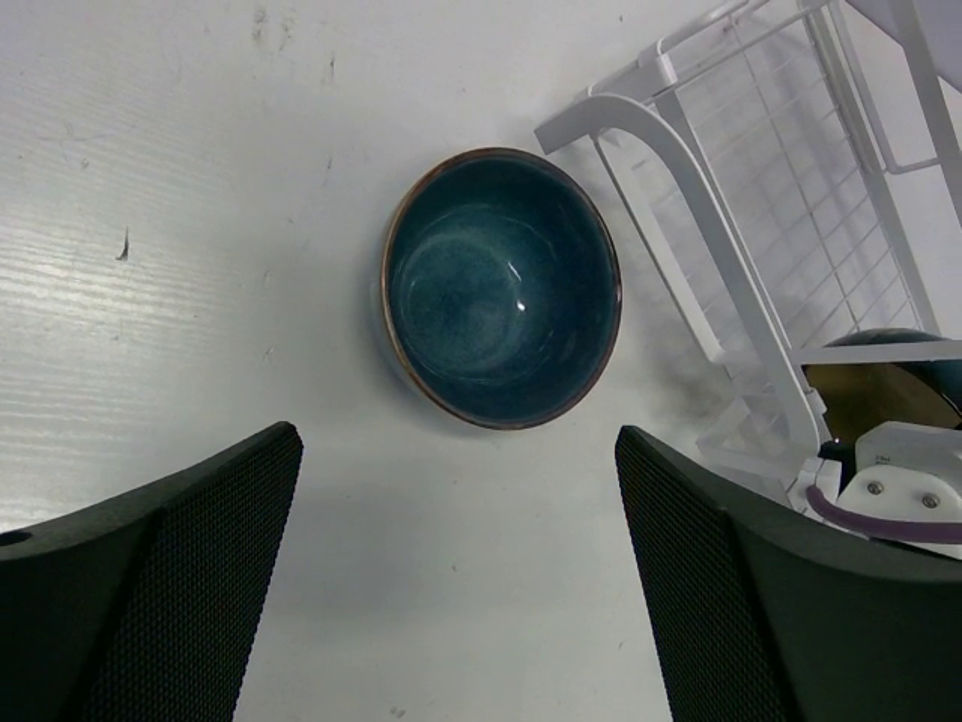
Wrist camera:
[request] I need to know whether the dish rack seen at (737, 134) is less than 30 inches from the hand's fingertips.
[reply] yes
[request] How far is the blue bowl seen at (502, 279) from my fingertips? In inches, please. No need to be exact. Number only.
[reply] 9
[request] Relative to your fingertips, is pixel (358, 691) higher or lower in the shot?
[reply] lower
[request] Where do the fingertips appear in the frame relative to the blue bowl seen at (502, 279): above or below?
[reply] below
